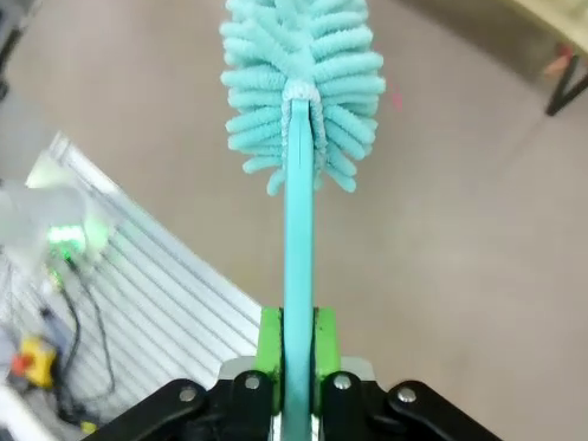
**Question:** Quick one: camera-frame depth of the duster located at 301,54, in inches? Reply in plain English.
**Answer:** In this image, the depth of the duster located at 301,54 is roughly 5.9 inches.

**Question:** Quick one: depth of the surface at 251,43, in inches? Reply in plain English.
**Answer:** In this image, the depth of the surface at 251,43 is roughly 6.0 inches.

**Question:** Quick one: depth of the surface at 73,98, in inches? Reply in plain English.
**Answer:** In this image, the depth of the surface at 73,98 is roughly 23.2 inches.

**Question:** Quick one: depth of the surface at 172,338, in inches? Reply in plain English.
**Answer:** In this image, the depth of the surface at 172,338 is roughly 27.4 inches.

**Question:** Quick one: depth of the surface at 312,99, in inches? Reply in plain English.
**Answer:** In this image, the depth of the surface at 312,99 is roughly 5.6 inches.

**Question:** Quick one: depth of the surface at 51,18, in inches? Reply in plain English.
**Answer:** In this image, the depth of the surface at 51,18 is roughly 24.0 inches.

